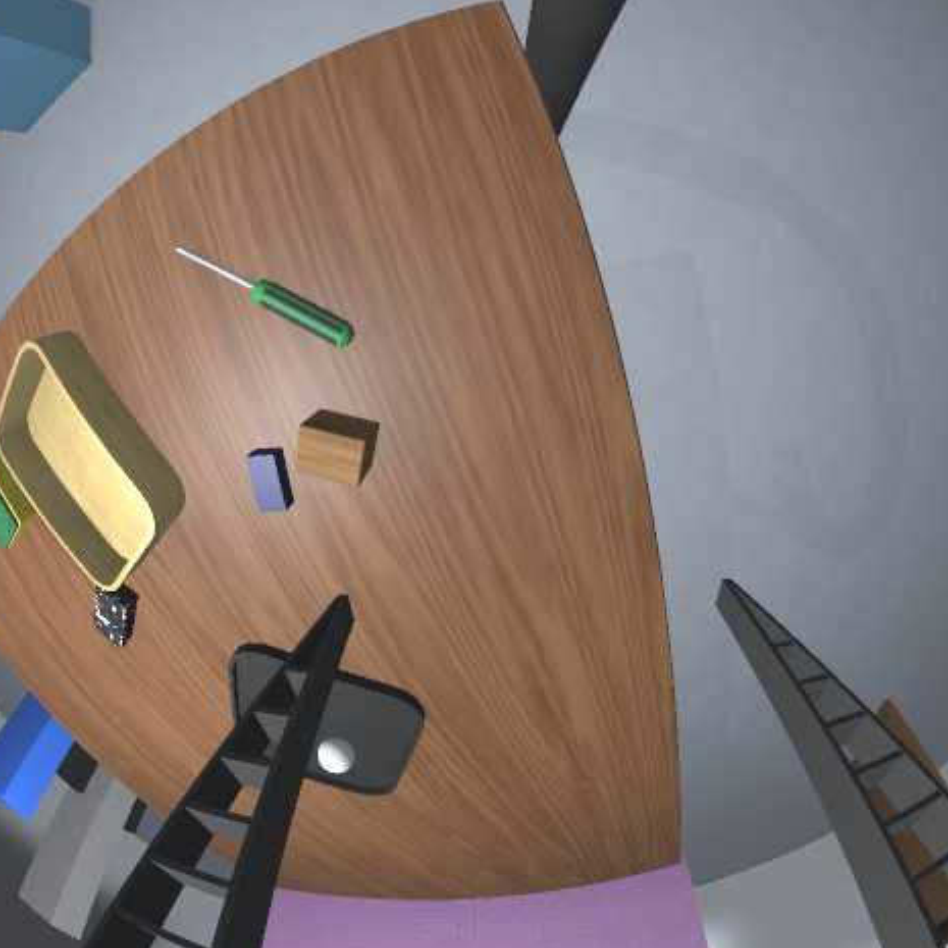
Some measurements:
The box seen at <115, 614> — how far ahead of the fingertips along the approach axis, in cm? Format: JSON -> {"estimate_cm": 15.3}
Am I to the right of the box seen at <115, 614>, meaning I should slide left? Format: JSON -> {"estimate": true}
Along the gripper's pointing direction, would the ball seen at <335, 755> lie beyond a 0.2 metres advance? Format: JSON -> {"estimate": false}
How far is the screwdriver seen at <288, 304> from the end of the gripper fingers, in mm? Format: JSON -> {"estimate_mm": 222}
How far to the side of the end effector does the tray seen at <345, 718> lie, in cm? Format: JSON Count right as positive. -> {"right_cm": -17.0}
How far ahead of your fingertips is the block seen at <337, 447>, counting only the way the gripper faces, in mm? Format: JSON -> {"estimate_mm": 138}
